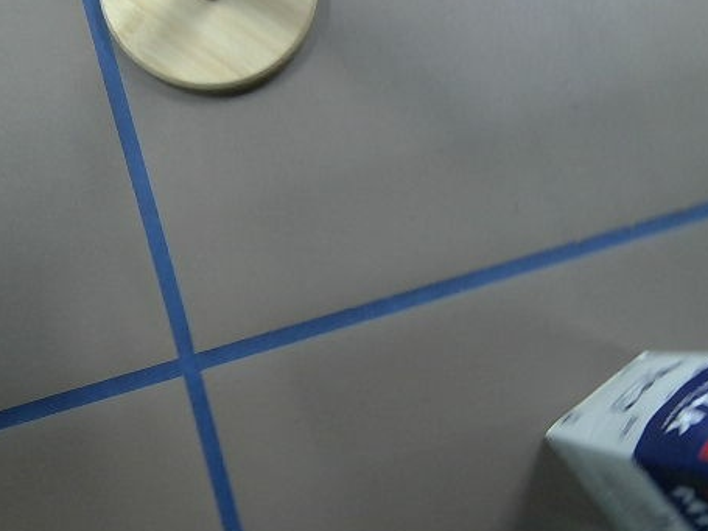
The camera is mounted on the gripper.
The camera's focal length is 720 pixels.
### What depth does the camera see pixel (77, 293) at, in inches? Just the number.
15.7

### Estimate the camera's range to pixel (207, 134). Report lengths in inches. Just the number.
16.4

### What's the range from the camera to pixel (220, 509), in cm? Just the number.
39.1

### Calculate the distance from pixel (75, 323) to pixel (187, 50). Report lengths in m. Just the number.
0.165

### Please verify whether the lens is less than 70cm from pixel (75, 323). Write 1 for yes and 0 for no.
1

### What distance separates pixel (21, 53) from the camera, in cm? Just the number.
41.4

